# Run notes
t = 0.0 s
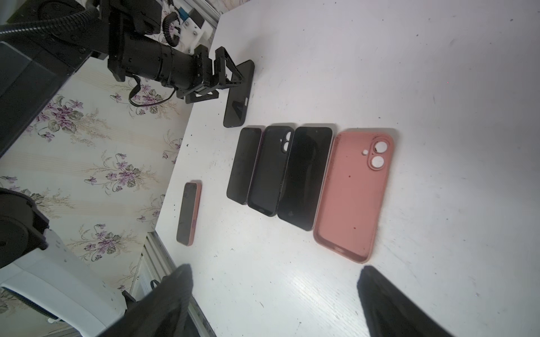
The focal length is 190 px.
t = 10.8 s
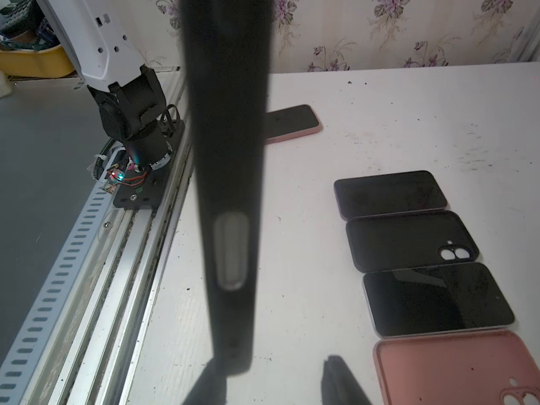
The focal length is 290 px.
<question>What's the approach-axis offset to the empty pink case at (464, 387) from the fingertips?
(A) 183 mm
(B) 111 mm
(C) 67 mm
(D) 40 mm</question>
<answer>(B)</answer>
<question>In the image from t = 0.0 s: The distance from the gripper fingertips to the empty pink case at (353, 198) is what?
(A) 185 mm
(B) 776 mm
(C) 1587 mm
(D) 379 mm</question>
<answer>(A)</answer>
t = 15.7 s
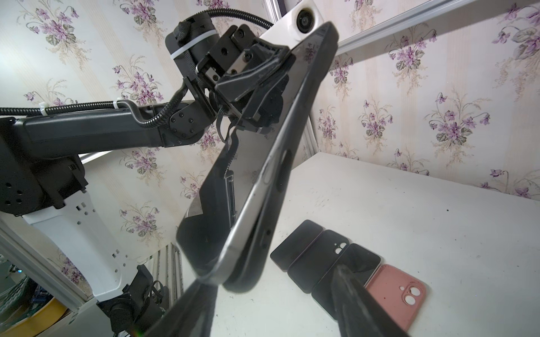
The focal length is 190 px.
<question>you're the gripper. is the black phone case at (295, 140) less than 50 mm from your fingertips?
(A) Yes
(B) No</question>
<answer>(B)</answer>
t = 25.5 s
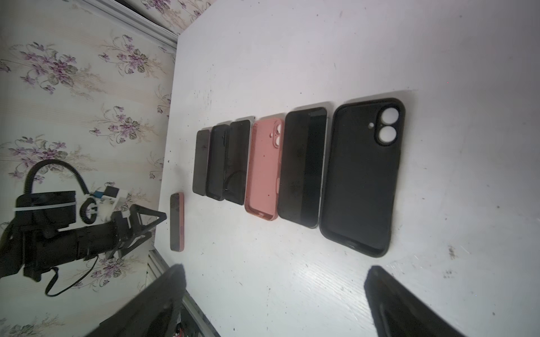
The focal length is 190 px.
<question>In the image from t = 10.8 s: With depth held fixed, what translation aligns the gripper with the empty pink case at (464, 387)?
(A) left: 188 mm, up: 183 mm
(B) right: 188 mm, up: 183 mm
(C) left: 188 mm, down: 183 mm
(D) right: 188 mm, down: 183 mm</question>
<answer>(D)</answer>
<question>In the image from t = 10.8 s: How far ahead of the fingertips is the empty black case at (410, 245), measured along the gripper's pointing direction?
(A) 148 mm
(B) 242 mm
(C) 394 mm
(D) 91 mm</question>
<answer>(B)</answer>
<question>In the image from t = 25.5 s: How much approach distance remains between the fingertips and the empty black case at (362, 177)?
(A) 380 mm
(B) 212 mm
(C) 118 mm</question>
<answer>(C)</answer>
